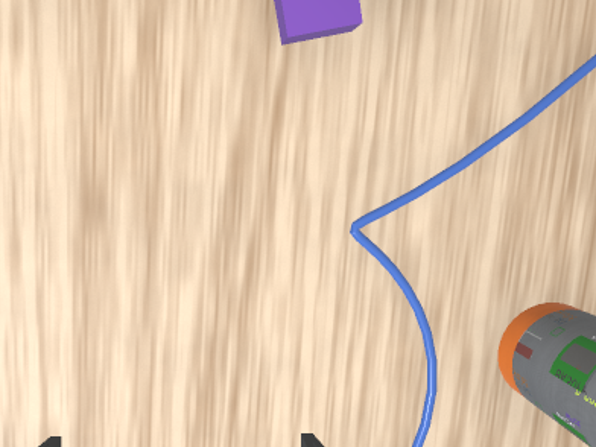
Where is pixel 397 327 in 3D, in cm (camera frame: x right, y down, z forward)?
(5.9, 6.3, 32.9)

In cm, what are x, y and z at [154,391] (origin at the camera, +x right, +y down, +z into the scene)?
(-8.6, 10.1, 30.6)

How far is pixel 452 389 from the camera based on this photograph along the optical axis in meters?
0.341

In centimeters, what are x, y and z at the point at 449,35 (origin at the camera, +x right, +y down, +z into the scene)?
(8.2, -10.4, 31.1)

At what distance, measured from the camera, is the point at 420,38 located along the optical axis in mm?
308

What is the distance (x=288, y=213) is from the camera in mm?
307

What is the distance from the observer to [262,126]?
11.71 inches

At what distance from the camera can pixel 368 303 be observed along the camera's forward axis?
323 millimetres

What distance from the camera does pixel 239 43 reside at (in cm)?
28.9

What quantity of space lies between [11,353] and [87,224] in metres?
0.090

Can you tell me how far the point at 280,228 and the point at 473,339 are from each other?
138 millimetres

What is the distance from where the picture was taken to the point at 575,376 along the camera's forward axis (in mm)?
281

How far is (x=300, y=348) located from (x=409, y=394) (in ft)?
0.247

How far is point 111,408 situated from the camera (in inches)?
11.91

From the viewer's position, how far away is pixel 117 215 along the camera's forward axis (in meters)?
0.289

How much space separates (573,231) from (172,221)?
0.238 m
